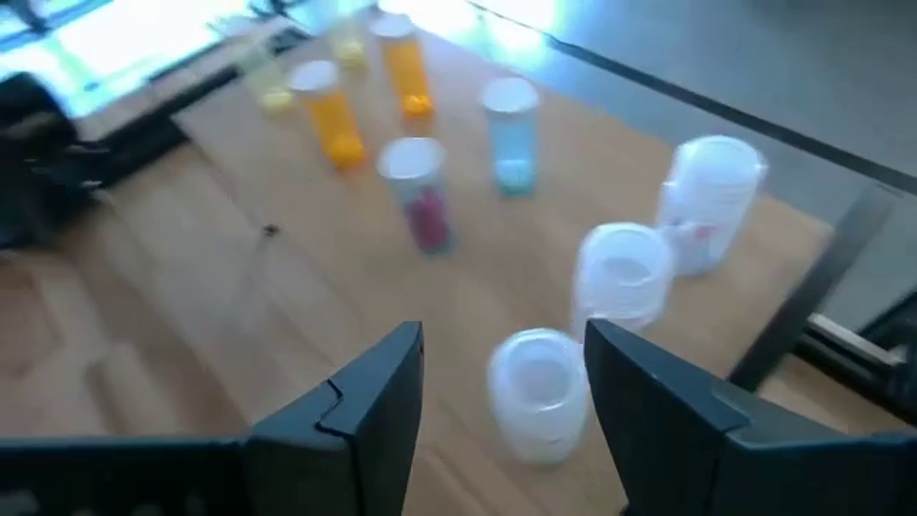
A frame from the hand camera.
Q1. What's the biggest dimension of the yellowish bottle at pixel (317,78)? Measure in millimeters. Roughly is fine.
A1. 65 mm

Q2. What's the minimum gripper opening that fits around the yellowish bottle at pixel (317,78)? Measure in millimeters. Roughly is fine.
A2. 24 mm

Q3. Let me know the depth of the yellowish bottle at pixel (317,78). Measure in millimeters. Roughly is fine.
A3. 251 mm

